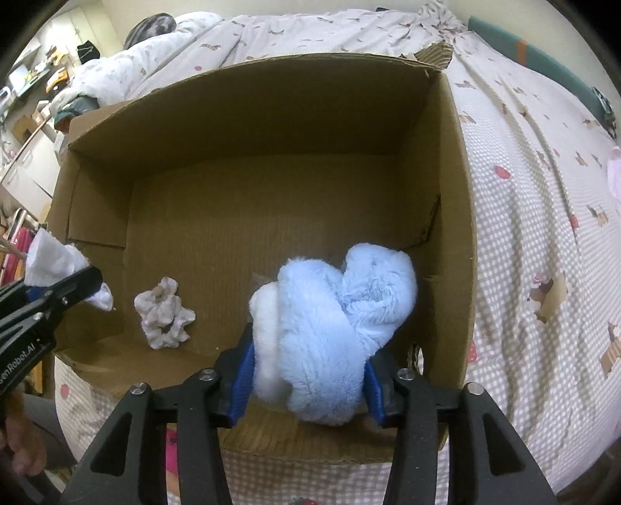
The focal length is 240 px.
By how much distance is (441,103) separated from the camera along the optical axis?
78 millimetres

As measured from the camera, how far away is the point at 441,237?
9.7 cm

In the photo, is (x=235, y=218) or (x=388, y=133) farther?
(x=235, y=218)

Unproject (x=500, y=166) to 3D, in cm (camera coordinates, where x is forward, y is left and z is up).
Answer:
(19.1, -22.3, 11.9)

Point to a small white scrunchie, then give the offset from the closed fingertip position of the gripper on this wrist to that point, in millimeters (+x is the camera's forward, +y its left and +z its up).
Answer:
(165, 312), offset (32, 113, 2)

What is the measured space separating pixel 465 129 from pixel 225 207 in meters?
0.305

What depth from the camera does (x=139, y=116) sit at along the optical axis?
10.4cm

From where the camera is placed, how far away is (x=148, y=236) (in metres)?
0.197

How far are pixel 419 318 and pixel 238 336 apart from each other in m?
0.132

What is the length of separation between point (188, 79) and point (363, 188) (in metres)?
0.143

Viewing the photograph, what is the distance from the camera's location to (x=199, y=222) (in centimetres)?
18.9

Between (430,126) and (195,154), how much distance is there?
0.585ft

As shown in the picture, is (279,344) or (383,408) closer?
(383,408)

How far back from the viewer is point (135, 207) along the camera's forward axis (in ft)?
0.658

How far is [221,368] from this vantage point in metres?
0.081

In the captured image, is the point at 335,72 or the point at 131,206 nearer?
the point at 335,72

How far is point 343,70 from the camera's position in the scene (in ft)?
0.278

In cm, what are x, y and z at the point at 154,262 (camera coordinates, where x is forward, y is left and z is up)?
(19.4, 14.7, 0.6)
